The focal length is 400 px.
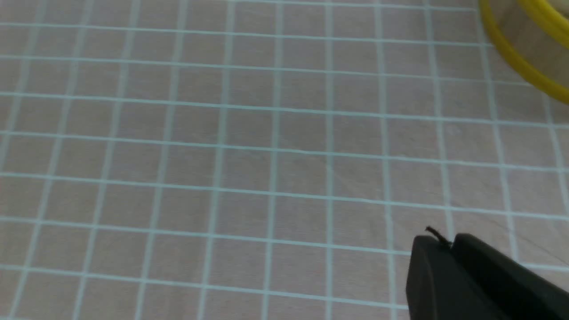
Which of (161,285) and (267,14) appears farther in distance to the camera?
(267,14)

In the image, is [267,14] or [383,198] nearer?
[383,198]

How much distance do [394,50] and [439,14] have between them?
0.205 feet

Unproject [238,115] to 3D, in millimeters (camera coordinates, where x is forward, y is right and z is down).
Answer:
(361, -45, -44)

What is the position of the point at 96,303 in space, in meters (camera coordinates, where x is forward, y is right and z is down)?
(0.310, -0.147, 0.106)

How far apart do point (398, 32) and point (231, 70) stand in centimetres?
16.6

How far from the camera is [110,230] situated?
1.077ft

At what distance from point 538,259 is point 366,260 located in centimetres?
13.4

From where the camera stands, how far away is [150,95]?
369 millimetres

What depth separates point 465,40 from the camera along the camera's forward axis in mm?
385

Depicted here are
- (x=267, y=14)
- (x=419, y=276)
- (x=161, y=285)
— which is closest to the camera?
(x=419, y=276)

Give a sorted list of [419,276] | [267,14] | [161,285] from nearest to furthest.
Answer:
[419,276], [161,285], [267,14]

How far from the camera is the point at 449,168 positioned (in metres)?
0.342

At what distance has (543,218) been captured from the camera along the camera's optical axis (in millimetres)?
325

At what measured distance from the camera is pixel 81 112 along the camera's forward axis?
36.4 centimetres

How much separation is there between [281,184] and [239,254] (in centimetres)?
6.7

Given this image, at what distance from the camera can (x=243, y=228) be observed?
327 mm

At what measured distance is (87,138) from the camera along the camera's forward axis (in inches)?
13.98

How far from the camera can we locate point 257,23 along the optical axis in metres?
0.394

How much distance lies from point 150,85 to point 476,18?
1.051ft

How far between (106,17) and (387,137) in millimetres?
296

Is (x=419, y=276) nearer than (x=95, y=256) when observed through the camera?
Yes

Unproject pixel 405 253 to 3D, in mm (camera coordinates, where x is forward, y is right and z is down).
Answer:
(317, 92, 70)
